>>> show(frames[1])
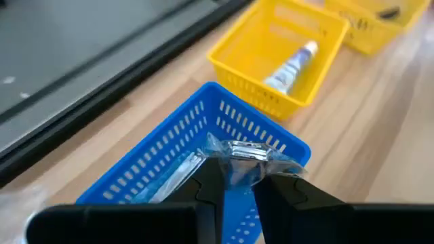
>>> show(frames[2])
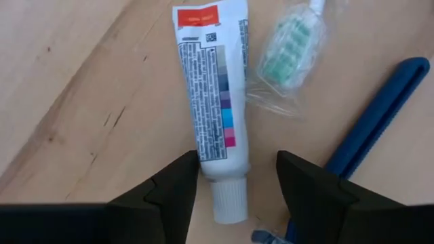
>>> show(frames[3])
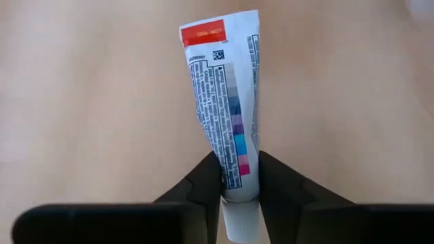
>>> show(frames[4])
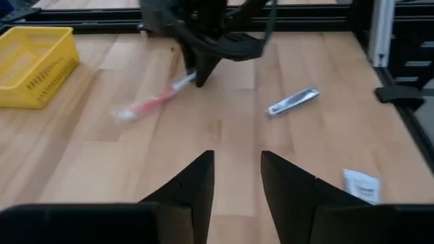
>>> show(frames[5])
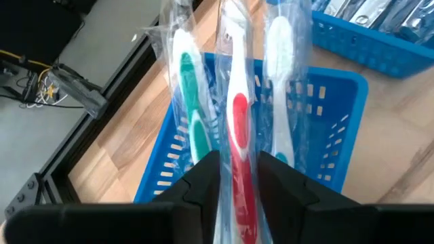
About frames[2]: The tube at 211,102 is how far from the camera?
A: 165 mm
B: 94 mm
B: 94 mm
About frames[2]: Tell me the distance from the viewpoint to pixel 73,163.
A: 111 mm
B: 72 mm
A: 111 mm
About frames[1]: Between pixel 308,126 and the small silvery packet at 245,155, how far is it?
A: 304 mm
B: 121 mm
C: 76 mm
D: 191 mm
D: 191 mm
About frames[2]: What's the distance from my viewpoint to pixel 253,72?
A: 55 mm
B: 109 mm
B: 109 mm
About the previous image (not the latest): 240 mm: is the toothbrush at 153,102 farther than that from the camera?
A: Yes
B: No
A: Yes
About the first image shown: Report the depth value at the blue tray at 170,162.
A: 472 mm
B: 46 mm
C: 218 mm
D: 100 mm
C: 218 mm
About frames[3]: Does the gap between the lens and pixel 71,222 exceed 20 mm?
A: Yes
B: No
A: Yes
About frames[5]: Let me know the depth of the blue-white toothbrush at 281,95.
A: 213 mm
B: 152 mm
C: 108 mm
C: 108 mm
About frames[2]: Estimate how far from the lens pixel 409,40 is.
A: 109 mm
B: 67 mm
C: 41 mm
A: 109 mm
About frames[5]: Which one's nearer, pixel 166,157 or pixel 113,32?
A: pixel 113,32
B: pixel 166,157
B: pixel 166,157
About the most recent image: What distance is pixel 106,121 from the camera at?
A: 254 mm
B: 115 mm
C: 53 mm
A: 254 mm
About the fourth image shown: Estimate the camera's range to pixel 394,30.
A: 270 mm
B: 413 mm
B: 413 mm
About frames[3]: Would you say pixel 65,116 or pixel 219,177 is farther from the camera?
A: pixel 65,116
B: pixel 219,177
A: pixel 65,116
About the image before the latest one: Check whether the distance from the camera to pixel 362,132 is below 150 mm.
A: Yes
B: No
B: No
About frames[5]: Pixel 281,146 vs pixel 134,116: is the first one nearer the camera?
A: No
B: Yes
B: Yes
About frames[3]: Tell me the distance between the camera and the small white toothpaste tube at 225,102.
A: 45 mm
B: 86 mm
B: 86 mm
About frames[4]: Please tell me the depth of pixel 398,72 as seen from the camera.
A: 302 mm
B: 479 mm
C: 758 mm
B: 479 mm
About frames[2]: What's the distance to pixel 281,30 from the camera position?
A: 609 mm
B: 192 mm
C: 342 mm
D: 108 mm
D: 108 mm
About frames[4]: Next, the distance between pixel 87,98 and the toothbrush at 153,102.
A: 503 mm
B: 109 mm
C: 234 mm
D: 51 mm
B: 109 mm
